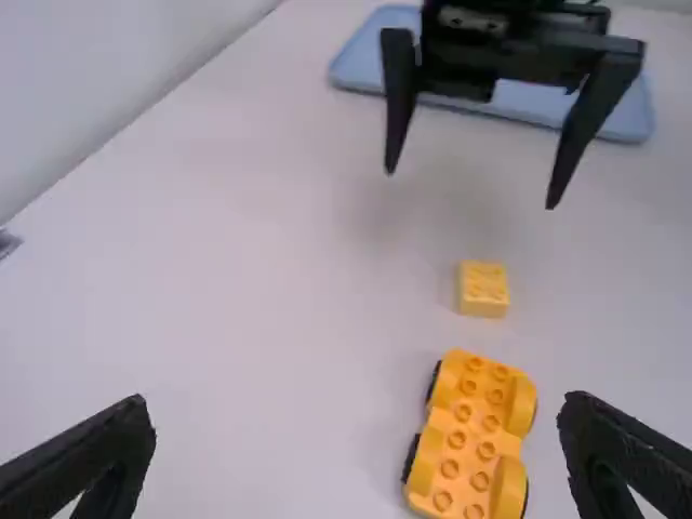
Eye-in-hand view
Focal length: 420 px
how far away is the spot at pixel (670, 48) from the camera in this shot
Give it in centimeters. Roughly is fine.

61 cm

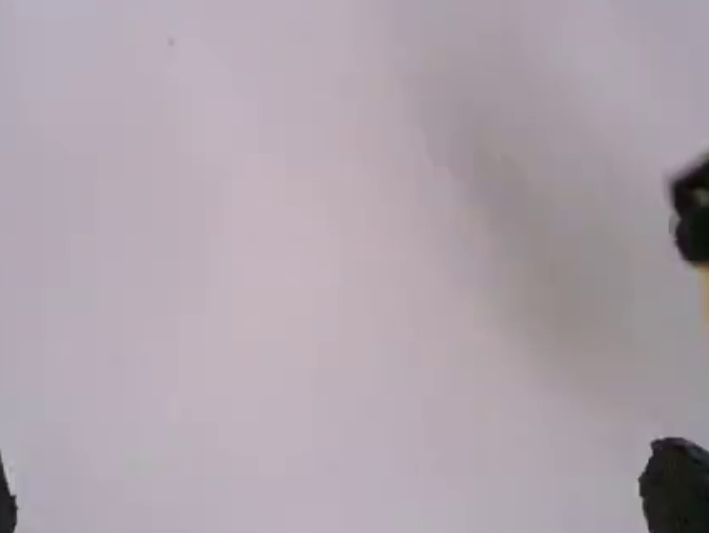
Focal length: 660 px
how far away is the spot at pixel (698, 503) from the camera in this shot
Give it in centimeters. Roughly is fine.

8 cm

